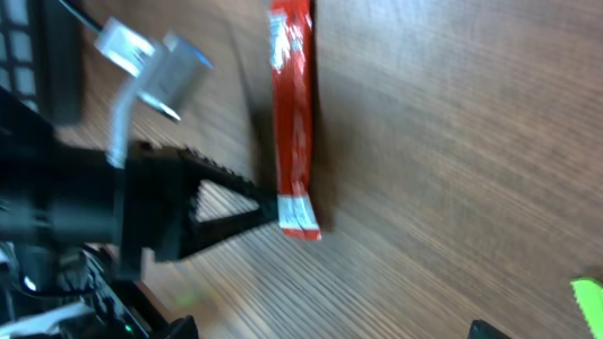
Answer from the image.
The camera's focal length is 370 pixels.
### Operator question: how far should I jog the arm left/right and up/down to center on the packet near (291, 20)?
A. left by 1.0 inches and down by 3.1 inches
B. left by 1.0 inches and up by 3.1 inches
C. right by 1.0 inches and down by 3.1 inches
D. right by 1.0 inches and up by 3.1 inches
B.

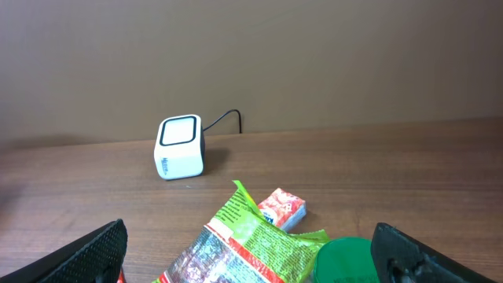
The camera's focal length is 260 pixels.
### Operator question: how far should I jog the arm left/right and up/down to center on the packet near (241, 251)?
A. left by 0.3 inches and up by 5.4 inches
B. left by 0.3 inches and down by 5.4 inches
B.

